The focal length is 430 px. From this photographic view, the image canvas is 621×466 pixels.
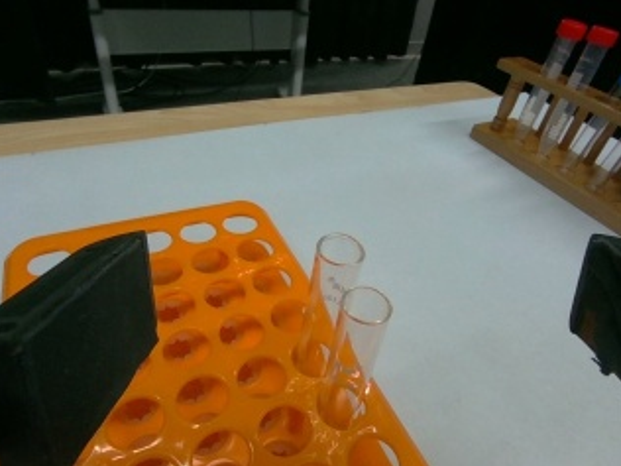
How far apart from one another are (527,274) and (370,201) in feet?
0.421

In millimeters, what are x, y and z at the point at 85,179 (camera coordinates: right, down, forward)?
(-168, -40, 323)

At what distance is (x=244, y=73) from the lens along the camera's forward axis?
2120 millimetres

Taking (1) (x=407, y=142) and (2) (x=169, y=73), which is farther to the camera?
(2) (x=169, y=73)

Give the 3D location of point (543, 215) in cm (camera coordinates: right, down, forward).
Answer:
(20.1, -1.5, 36.1)

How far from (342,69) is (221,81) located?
74.1cm

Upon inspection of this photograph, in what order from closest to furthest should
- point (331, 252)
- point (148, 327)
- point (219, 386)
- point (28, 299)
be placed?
point (28, 299) < point (148, 327) < point (331, 252) < point (219, 386)

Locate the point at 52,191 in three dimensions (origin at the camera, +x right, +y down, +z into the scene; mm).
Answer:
(-184, -30, 308)

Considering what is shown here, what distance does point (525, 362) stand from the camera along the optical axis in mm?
240

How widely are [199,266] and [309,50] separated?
7.593 feet

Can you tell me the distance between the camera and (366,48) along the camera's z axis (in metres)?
2.445

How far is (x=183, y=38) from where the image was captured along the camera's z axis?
1603 mm

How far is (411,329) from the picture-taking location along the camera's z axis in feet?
0.820

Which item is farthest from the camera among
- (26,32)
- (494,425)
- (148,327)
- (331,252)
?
(26,32)

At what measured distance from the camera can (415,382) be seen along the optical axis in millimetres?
224

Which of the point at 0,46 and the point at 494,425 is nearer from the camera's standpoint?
the point at 494,425

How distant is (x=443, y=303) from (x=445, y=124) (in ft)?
0.911

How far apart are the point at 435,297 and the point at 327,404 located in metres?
0.144

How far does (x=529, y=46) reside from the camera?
1.162 m

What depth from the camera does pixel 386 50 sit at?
2522mm

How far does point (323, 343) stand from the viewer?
156mm

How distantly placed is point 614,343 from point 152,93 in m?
2.002

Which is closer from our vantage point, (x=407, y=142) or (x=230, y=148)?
(x=230, y=148)
